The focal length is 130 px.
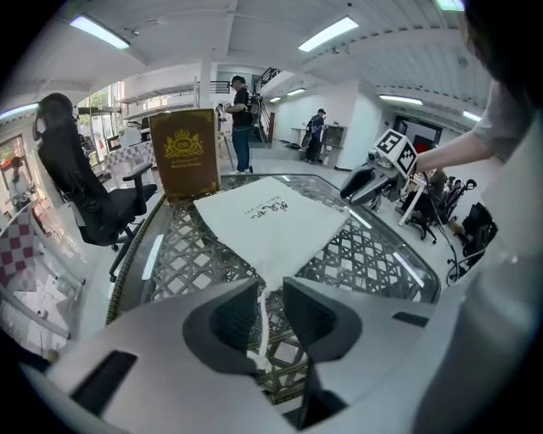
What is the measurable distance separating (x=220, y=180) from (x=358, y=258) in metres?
0.43

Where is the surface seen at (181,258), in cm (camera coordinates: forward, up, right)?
(18.8, -7.4, -15.2)

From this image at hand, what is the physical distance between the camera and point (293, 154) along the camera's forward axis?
429.5 centimetres

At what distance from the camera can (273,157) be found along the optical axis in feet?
13.55

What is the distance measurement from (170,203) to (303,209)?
354 millimetres

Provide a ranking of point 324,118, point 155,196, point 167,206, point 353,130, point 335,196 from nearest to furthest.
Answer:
point 167,206 < point 335,196 < point 155,196 < point 353,130 < point 324,118

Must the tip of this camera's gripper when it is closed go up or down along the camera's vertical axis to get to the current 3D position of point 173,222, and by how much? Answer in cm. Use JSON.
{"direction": "up", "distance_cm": 3.9}

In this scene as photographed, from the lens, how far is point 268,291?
0.16 m

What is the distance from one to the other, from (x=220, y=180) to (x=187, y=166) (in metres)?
0.13

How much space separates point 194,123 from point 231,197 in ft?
0.67

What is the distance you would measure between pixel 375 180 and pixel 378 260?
174 millimetres

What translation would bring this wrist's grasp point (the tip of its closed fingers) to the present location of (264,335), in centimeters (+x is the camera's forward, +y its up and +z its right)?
(0.8, -8.7, -1.5)

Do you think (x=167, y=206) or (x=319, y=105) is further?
(x=319, y=105)

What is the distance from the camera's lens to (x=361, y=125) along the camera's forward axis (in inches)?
114.82

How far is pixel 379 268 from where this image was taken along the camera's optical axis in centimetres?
20.2

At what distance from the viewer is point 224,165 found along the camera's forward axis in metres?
2.83

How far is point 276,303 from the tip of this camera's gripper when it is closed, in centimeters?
7.4

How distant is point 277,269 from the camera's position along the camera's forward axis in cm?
18.4

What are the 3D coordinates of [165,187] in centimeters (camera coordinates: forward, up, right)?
(28.6, 7.7, -28.6)

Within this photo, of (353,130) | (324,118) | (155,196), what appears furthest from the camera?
(324,118)

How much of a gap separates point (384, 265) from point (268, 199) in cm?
31.0

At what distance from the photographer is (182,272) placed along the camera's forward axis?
170mm

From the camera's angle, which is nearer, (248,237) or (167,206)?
(248,237)

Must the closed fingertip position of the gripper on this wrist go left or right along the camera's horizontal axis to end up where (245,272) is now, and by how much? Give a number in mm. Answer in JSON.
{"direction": "left", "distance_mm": 46}

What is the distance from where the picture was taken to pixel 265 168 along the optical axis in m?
3.04

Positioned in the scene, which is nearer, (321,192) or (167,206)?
(167,206)

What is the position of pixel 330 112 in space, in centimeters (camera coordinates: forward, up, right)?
(326.7, 339.4, 195.0)
